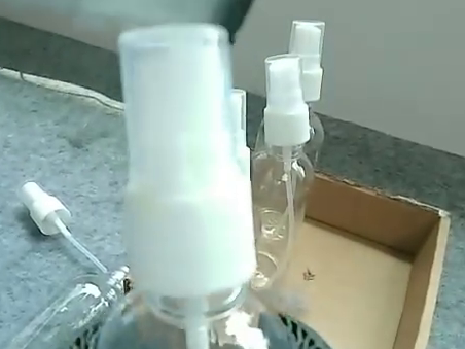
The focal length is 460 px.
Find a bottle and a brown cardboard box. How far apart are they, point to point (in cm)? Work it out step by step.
Bottle: pixel (283, 173), depth ≈ 24.7 cm
Brown cardboard box: pixel (365, 267), depth ≈ 32.1 cm
Offset across the image ≈ 8.8 cm
Depth offset = 32.1 - 24.7 = 7.4 cm
Total distance = √(offset across the image² + depth offset²) = √(8.8² + 7.4²) = 11.5 cm
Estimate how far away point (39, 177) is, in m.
0.37
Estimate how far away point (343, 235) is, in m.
0.34
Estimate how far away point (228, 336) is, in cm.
9.6
